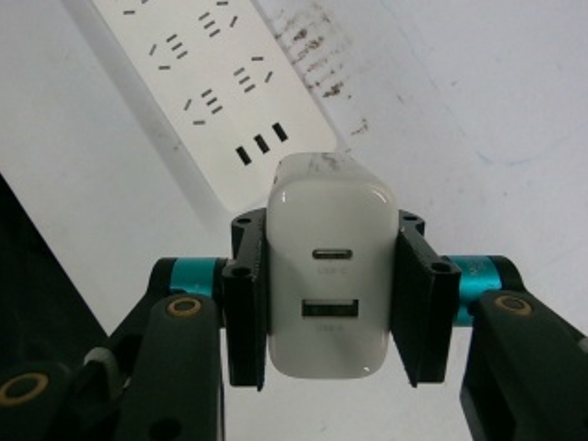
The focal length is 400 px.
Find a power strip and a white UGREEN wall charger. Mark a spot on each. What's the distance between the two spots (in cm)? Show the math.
Power strip: at (208, 59), depth ≈ 25.7 cm
White UGREEN wall charger: at (333, 215), depth ≈ 9.0 cm
Gap across the image ≈ 11.8 cm
Depth gap = 25.7 − 9.0 = 16.7 cm
Total distance = √(gap across the image² + depth gap²) = √(11.8² + 16.7²) = 20.4 cm
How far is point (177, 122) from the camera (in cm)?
26.1
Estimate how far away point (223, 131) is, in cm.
26.0
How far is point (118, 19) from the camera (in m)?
0.26
